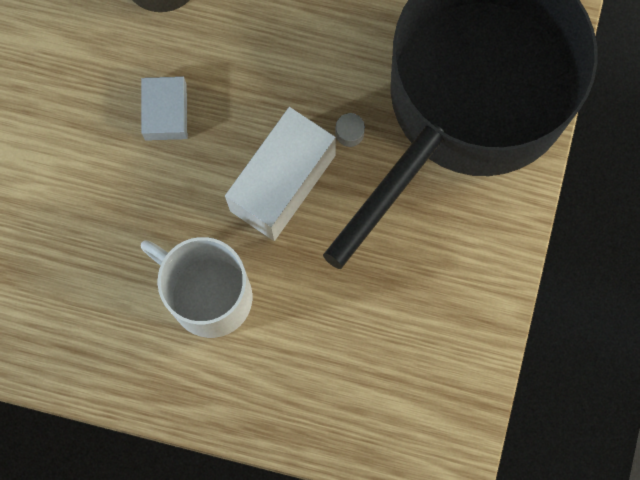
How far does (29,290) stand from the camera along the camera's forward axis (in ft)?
4.392

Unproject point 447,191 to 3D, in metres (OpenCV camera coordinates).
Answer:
(0.134, -0.051, 1.356)

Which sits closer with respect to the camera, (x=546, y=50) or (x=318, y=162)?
(x=318, y=162)

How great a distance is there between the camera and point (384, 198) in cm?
122.1

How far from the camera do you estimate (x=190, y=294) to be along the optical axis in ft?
4.372

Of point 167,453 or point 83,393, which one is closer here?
point 83,393

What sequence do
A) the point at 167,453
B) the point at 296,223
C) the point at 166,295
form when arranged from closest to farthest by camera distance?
the point at 166,295, the point at 296,223, the point at 167,453

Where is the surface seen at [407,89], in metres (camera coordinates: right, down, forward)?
(0.093, -0.160, 1.374)

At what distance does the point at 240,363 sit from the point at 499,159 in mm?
333

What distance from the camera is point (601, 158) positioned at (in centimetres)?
208.5

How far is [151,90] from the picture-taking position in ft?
4.429

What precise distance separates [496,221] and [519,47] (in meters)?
0.191

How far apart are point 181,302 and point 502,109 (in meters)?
0.393

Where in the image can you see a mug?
(203, 285)

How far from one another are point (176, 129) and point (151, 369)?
24.9 centimetres

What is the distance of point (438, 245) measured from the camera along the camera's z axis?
4.412 ft

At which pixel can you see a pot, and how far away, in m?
(479, 91), 1.373 m

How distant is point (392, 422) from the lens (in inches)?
51.56

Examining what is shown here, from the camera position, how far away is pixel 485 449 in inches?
51.33
